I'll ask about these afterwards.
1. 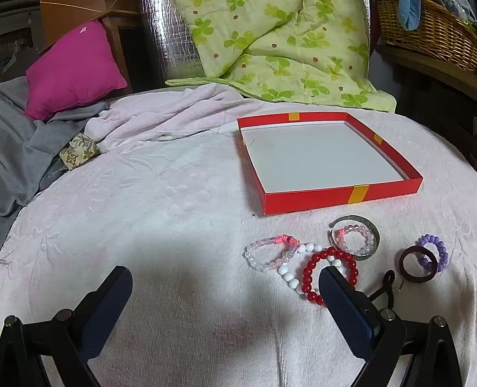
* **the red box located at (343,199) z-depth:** 0.256 m
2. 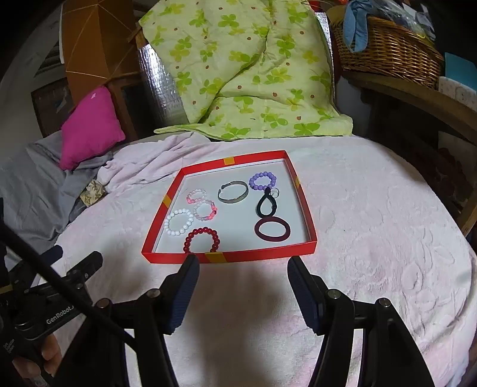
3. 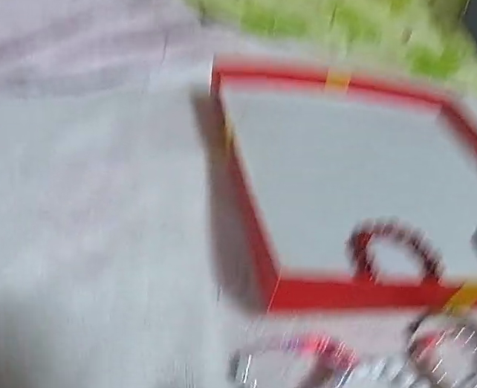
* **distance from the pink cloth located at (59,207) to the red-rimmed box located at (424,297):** 0.222 m
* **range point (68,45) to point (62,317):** 0.340 m
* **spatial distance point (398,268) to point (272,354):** 0.104 m
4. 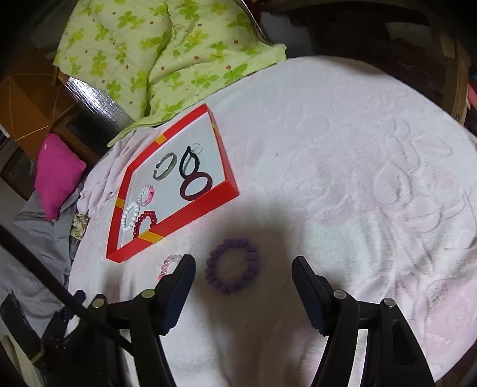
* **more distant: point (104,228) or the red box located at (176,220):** point (104,228)
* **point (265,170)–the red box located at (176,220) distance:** 0.128 m
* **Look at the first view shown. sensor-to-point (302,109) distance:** 0.569 m
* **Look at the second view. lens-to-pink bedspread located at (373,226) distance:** 0.254 m
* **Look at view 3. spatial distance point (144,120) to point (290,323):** 0.223 m
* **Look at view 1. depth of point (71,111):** 0.532 m
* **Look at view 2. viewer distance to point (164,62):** 0.647 m
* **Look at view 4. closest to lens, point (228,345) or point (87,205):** point (228,345)
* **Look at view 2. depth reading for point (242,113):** 0.696 m
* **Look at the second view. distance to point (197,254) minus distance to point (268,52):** -0.354 m
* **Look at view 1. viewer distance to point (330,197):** 0.251 m
